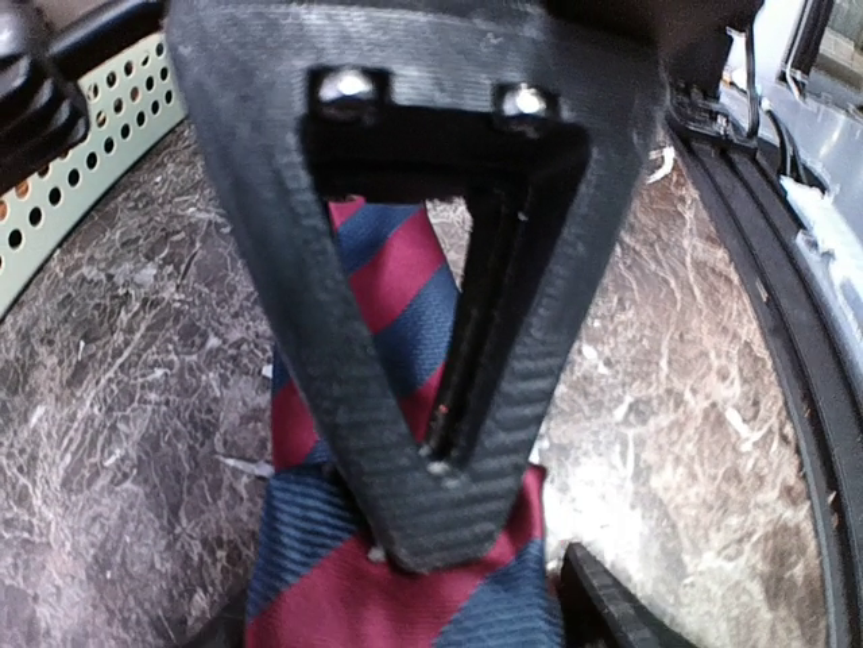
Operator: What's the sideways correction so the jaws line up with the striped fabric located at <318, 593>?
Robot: 1.6 cm to the left
